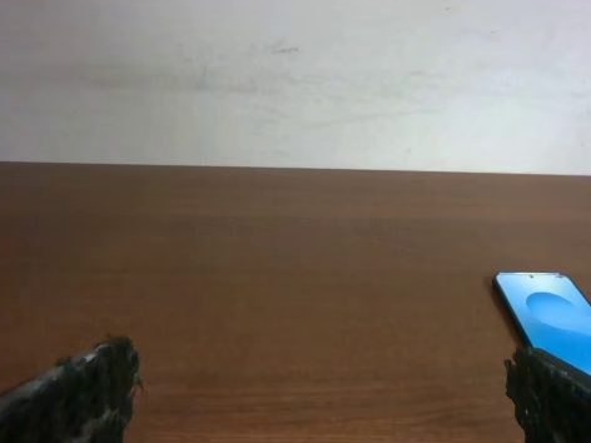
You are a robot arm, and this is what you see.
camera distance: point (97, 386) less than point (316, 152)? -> yes
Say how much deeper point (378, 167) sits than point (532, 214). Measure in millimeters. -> 123
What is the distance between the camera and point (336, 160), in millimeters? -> 622
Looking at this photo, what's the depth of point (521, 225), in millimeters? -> 476
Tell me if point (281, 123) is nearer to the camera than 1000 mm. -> yes
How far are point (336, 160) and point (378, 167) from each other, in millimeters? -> 67
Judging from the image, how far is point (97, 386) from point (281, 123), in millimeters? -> 545
